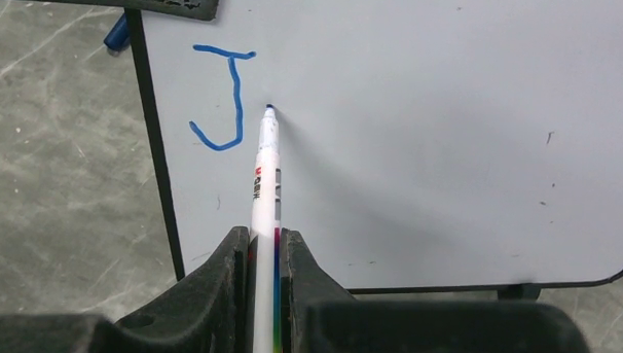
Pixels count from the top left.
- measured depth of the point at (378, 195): 24.0 centimetres
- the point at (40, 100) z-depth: 31.5 centimetres
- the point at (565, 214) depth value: 26.2 centimetres
